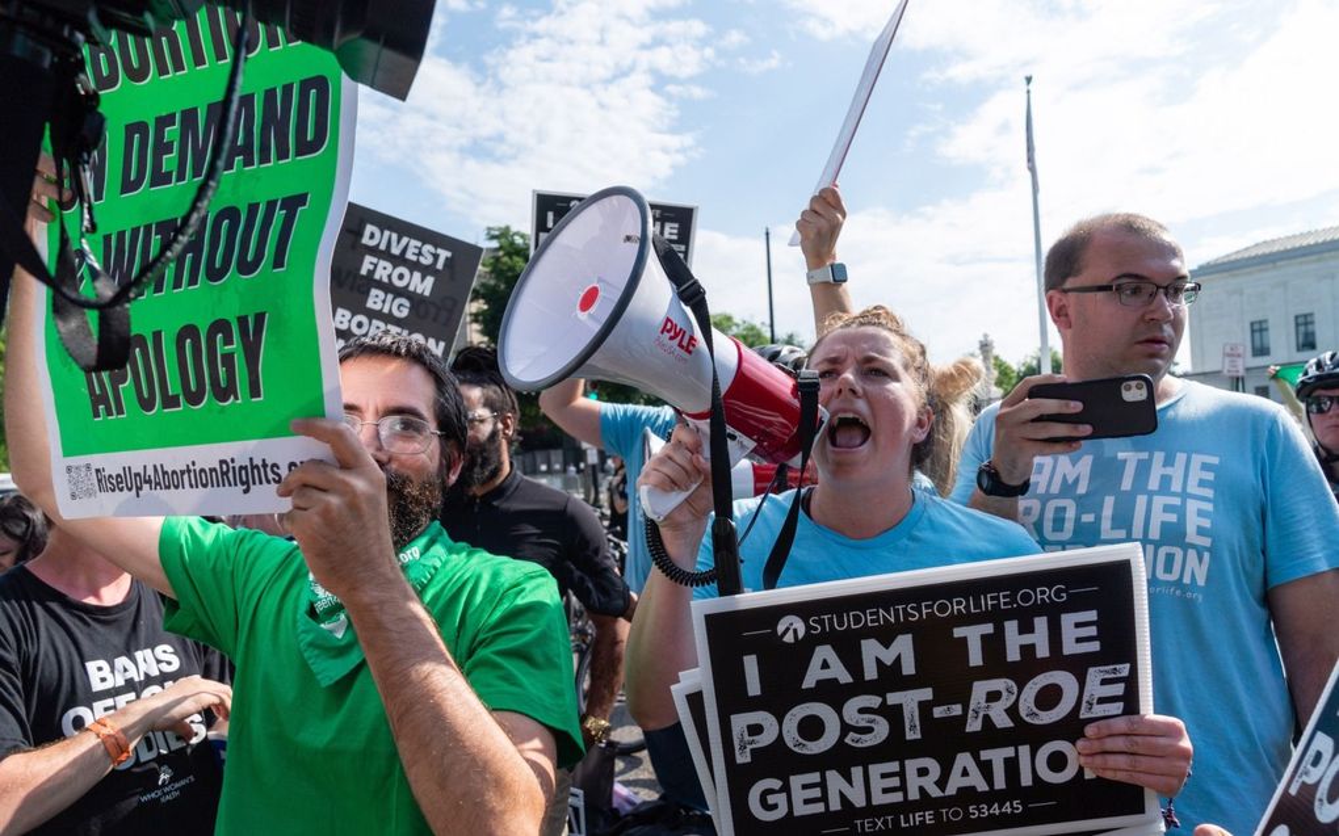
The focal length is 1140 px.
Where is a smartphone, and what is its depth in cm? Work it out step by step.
Location: (1105, 406)
Edges: (1027, 395), (1157, 410)
Size in the image = sqrt((1157 - 1027)^2 + (410 - 395)^2) = 131 px
Physical size: about 14.0 cm
Distance from the camera = focal length * physical size / size in the image = 1140 * 14.0 / 131 = 121.8 cm
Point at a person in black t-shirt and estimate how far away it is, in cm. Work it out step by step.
Location: (536, 521)
Edges: (453, 364), (621, 680)
Size in the image = sqrt((621 - 453)^2 + (680 - 364)^2) = 358 px
Physical size: about 63.5 cm
Distance from the camera = focal length * physical size / size in the image = 1140 * 63.5 / 358 = 202.2 cm
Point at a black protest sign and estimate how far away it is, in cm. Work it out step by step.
Location: (927, 697)
Edges: (710, 725), (1147, 673)
Size in the image = sqrt((1147 - 710)^2 + (725 - 673)^2) = 440 px
Physical size: about 37.4 cm
Distance from the camera = focal length * physical size / size in the image = 1140 * 37.4 / 440 = 96.9 cm
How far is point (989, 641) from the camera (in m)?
0.964
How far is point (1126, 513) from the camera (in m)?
1.288
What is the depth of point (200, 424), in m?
0.863
